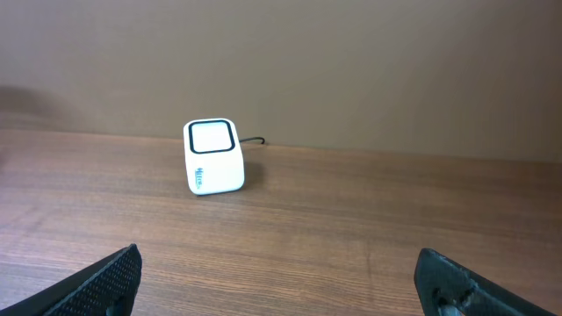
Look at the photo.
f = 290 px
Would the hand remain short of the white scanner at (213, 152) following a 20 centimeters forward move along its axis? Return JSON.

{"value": true}

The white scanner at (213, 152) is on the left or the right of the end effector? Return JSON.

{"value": "left"}

